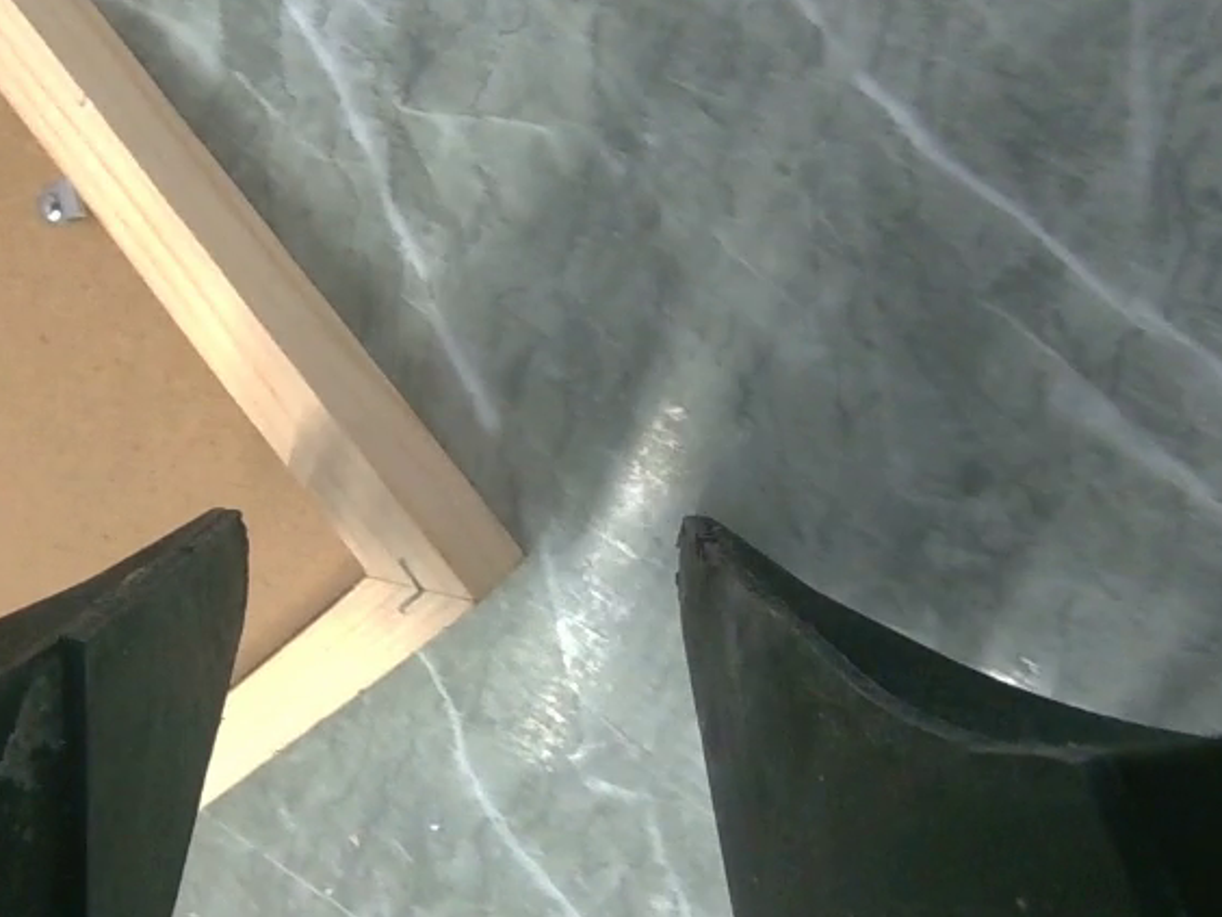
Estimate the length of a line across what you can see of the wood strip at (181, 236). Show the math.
Physical size ~ 2.3 cm
Edges: (139, 270), (240, 191)
Size in the image = sqrt((240 - 139)**2 + (270 - 191)**2) = 128 px
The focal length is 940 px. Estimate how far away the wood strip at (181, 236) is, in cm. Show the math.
Depth = focal length * physical size / size in the image = 940 * 2.3 / 128 = 16.9 cm
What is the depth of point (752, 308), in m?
0.14
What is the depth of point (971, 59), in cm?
12.2
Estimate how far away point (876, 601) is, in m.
0.14
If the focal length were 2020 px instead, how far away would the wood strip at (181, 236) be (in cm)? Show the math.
Depth = focal length * physical size / size in the image = 2020 * 2.3 / 128 = 36.3 cm
